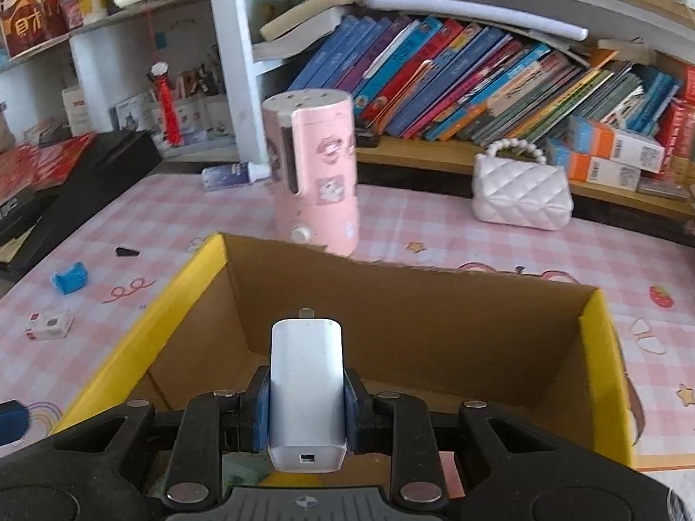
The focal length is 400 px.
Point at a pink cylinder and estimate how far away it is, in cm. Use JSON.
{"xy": [313, 169], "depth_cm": 33.5}
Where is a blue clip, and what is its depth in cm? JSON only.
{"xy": [71, 278], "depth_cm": 40.3}
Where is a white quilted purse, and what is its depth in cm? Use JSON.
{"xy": [520, 191], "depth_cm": 39.9}
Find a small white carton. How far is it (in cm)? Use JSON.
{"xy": [50, 326], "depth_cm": 35.5}
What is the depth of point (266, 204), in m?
0.514
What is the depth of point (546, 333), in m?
0.201
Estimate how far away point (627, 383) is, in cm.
24.4
